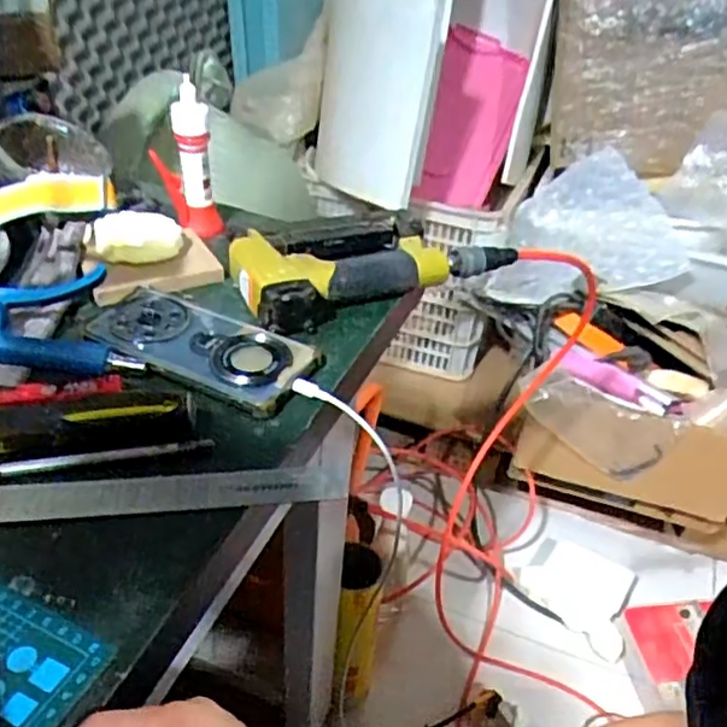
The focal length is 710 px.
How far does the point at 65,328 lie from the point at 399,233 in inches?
11.86

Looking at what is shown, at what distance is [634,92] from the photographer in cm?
126.6

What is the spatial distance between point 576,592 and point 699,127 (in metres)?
0.829

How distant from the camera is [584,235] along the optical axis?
1257 mm

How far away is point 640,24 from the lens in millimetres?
1202

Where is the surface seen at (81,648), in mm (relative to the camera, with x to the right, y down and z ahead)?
(-138, 139, 331)

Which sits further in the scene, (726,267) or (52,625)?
(726,267)

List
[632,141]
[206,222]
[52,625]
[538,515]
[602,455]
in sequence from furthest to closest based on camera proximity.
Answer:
[538,515], [632,141], [602,455], [206,222], [52,625]

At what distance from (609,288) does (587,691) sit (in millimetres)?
664

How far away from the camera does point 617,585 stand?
128.2 centimetres

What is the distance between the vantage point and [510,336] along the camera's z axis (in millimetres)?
1303

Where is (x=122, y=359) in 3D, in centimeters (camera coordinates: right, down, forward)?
(-17.0, -0.1, 50.0)

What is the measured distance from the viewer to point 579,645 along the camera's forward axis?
1.179 metres

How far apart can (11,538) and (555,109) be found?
1.196 metres

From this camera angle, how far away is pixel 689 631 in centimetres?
113.7

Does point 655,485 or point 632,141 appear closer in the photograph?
point 655,485

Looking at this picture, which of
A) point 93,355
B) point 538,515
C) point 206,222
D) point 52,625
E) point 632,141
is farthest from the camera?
point 538,515

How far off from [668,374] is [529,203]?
1.317 feet

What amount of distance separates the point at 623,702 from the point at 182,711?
1038mm

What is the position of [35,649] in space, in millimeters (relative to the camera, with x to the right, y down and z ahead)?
(-158, 138, 327)

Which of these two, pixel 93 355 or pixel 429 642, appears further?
pixel 429 642

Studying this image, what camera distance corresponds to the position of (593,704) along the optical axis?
3.595 feet

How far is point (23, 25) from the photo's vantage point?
0.686 m
